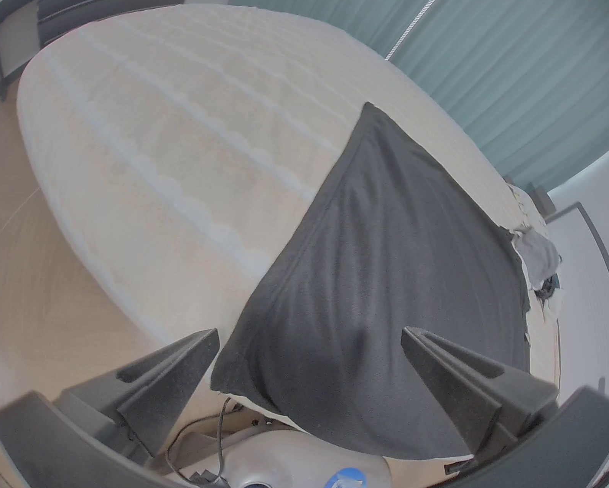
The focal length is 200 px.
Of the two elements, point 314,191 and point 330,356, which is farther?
point 314,191

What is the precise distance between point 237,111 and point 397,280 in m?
0.225

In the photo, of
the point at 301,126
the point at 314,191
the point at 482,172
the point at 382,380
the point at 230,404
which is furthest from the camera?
the point at 482,172

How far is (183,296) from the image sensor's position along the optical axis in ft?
0.347

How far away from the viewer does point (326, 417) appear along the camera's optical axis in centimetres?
10.5

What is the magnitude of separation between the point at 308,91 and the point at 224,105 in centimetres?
13.8

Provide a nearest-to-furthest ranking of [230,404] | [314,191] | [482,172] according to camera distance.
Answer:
1. [230,404]
2. [314,191]
3. [482,172]

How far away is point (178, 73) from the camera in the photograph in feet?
0.520

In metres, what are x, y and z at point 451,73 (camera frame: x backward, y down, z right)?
(-0.873, -1.158, 1.008)

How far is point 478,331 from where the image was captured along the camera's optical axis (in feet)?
0.634

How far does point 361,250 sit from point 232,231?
0.104m

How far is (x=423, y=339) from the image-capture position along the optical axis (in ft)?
0.241

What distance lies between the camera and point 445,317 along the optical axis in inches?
6.90

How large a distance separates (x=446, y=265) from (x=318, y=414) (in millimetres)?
207

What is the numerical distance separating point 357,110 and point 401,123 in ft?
0.422

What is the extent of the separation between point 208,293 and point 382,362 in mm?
130

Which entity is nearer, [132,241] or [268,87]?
[132,241]

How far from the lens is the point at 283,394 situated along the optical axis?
10.5 centimetres

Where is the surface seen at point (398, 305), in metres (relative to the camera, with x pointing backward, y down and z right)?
(-0.156, 0.053, 0.079)

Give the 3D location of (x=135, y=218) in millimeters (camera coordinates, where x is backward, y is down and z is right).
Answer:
(-106, -16, -111)

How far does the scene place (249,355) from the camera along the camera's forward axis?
0.351ft

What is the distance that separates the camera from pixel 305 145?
0.192m

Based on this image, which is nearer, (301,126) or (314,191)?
(314,191)
